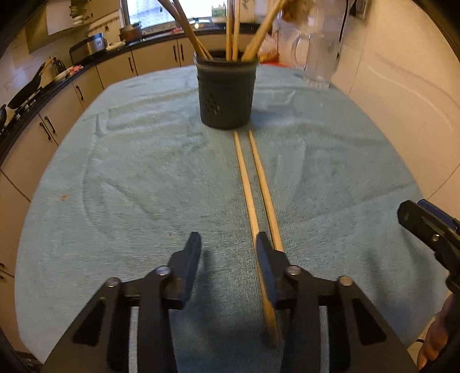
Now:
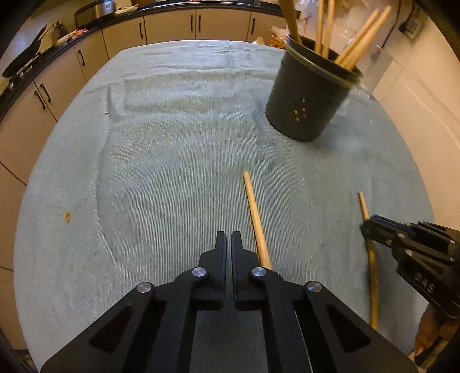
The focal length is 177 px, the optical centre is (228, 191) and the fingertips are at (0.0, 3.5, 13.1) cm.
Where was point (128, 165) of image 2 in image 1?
[104, 162]
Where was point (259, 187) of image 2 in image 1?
[182, 162]
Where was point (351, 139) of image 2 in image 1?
[287, 119]
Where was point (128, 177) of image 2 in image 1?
[103, 168]
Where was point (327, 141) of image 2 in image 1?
[256, 125]
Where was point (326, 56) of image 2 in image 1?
[235, 57]
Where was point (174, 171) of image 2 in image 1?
[128, 161]
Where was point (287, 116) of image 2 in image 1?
[209, 112]
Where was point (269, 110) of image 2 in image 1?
[200, 111]
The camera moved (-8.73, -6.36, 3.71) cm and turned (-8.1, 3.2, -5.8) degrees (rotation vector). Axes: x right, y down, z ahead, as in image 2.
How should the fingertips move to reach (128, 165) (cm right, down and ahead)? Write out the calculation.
Same point in image 1: (104, 162)
Lens distortion: too large to triangulate
Depth by eye ≈ 14.8 cm
Right of the camera ≈ -9.5 cm
Down from the camera ≈ -2.4 cm
From the fingertips = (right, down, depth) − fingertips = (-9.5, -2.4, 14.8) − (0.0, 3.5, 13.1) = (-9.5, -5.9, 1.7) cm
Between the fingers? no
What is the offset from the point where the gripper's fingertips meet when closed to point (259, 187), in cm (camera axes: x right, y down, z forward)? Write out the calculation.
Same point in image 1: (182, 162)
Lens distortion: small
Without the rotation = (182, 162) rotated by (8.1, -3.2, 5.8) degrees = (174, 130)
Shift in x = 174 − 259 = -85 px
Pixels from centre = 174 − 228 = -54 px
Depth = (focal length × move right − pixels from centre × move ahead) ÷ shift = (177 × (-8.73) − (-54) × 3.71) ÷ (-85) = (-1545.21 − (-200.34)) ÷ (-85) = -1344.87 ÷ (-85) = 15.8 cm
Right of the camera = (x − centre x) × depth ÷ focal length = (259 − 228) × 15.8 ÷ 177 = 2.8 cm
Down from the camera = (y − centre y) × depth ÷ focal length = (187 − 191) × 15.8 ÷ 177 = -0.4 cm
From the fingertips = (right, down, depth) − fingertips = (2.8, -0.4, 15.8) − (0.0, 3.5, 13.1) = (2.8, -3.9, 2.7) cm
Between the fingers? no
